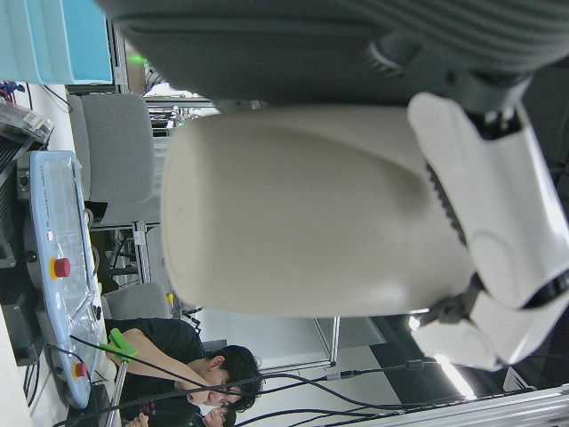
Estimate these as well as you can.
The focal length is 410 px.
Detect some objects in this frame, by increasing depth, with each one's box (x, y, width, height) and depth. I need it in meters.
1. light blue plastic bin: [0, 0, 113, 85], 0.408 m
2. light blue control panel: [17, 151, 89, 257], 0.608 m
3. gray office chair: [68, 94, 87, 108], 1.626 m

